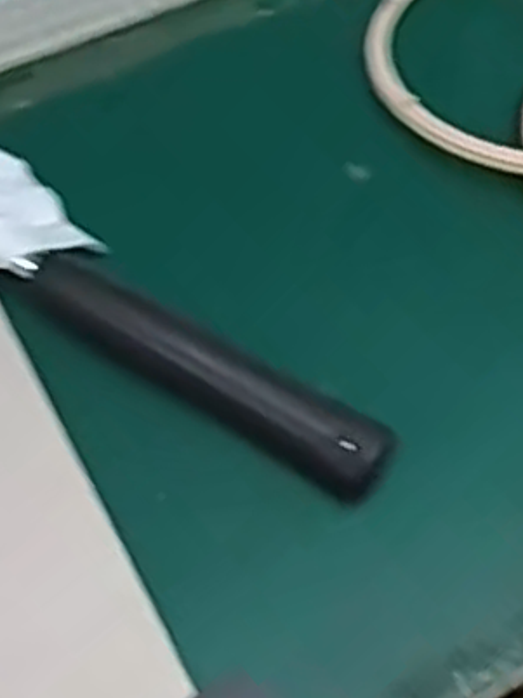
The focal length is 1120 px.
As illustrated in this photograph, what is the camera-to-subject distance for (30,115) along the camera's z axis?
45.1cm

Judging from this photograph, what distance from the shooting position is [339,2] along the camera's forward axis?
1.615 ft

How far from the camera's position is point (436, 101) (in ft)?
1.457

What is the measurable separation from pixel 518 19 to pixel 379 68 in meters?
0.070

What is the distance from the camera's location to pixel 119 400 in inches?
16.59

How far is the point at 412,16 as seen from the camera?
0.477 metres

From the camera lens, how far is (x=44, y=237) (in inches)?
15.43

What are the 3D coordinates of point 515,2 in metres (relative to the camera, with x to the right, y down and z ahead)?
(0.110, -0.151, 0.485)

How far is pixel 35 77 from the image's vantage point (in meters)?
0.456

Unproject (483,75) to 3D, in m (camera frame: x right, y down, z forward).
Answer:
(0.090, -0.111, 0.455)

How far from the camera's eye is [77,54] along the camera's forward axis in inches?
18.28

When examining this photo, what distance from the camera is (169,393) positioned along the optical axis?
41.3 centimetres

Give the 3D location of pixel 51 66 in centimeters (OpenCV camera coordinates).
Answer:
(-8.9, -12.0, 46.0)
